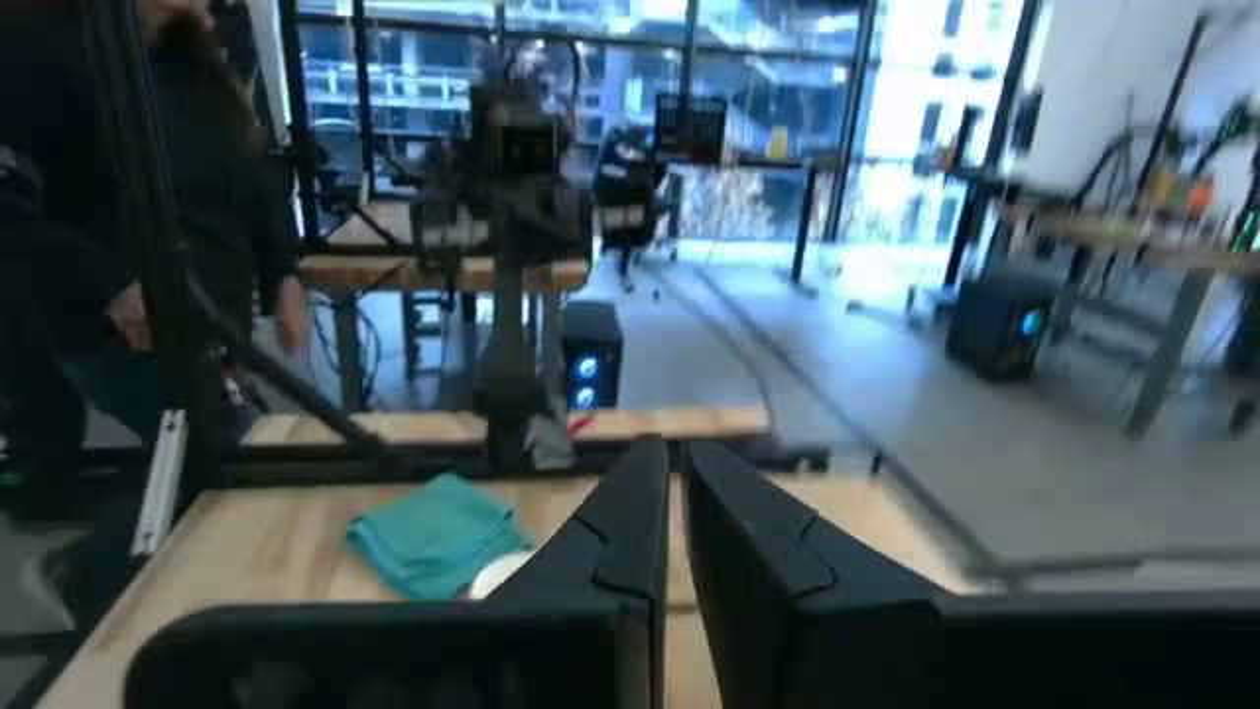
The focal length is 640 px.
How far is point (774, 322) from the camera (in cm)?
425.8
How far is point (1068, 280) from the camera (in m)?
3.50
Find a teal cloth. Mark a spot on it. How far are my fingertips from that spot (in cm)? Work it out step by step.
Where the fingertips would meet: pixel (687, 462), depth ≈ 10.9 cm
Teal cloth: pixel (430, 538), depth ≈ 68.3 cm
Forward = object depth − fingertip depth = 68.3 − 10.9 = 57.4 cm
Right of the fingertips ≈ -21.9 cm
Down from the fingertips ≈ 18.0 cm
Distance = √(forward² + right² + down²) = √(57.4² + (-21.9)² + 18.0²) = 64.0 cm
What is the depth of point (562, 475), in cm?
83.9
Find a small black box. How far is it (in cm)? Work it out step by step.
Location: (1005, 306)
Edge pixels: (984, 376), (1012, 274)
Size in the image = √((1012 − 984)² + (376 − 274)²) = 106 px
Actual size ≈ 58.9 cm
Distance = focal length × actual size / size in the image = 640 × 58.9 / 106 = 355.6 cm
